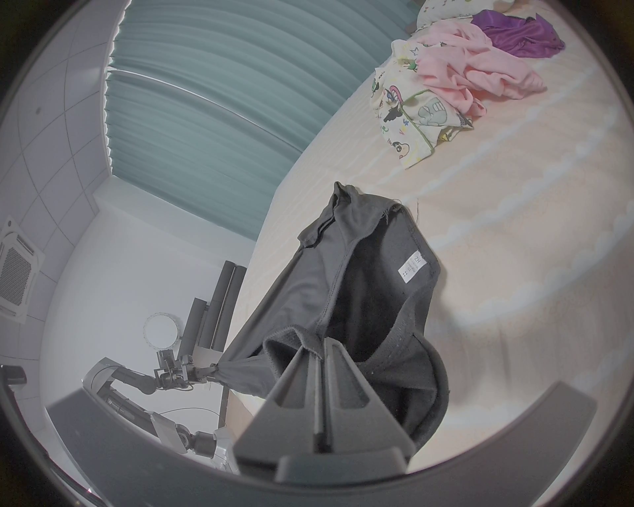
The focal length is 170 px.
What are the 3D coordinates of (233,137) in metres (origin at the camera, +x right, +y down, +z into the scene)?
(-0.792, -1.107, 1.337)

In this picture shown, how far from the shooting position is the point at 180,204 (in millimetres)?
1947

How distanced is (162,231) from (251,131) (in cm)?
176.8

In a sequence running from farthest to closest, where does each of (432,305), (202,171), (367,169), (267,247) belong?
(202,171)
(267,247)
(367,169)
(432,305)

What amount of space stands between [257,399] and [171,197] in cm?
262.5

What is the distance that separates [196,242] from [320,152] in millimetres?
2168

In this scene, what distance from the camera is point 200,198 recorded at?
6.183ft

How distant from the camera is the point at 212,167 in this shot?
158.1 centimetres

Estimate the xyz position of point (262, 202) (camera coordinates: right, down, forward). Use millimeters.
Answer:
(-679, -645, 2034)

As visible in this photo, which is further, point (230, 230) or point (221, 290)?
point (230, 230)

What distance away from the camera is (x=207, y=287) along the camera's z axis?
6.720 ft

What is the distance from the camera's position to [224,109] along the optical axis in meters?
1.09

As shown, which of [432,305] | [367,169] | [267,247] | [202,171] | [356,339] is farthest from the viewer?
[202,171]

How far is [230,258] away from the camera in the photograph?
228.5cm

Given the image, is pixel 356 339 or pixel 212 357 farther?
pixel 212 357

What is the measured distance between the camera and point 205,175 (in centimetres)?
164.9

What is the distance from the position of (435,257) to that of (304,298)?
0.22 metres

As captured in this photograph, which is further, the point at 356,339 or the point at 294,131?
the point at 294,131

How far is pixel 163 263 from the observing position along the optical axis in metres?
1.82

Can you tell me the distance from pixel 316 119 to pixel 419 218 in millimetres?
1498

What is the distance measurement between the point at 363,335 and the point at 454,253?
4.65 inches

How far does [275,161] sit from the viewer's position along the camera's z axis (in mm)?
1572

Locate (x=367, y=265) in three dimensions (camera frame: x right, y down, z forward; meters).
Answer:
(0.061, 0.014, 0.203)
